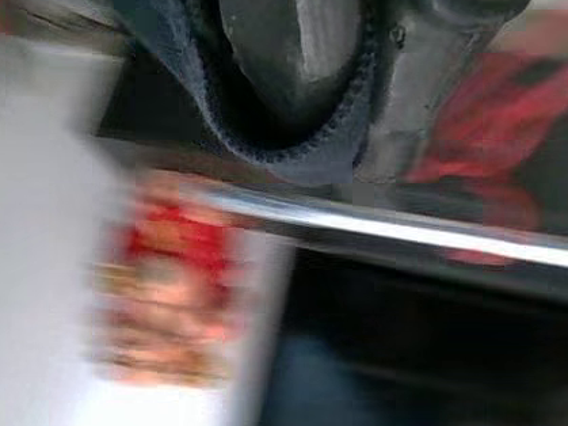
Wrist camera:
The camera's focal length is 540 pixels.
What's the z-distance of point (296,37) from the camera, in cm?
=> Around 6.2 centimetres.
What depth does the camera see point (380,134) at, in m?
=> 0.074 metres, roughly.
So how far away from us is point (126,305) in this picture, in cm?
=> 102.8 centimetres, roughly.
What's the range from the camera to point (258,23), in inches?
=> I'd say 2.5 inches.
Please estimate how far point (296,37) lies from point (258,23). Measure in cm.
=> The distance is about 0.5 centimetres.
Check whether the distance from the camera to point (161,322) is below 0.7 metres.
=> no
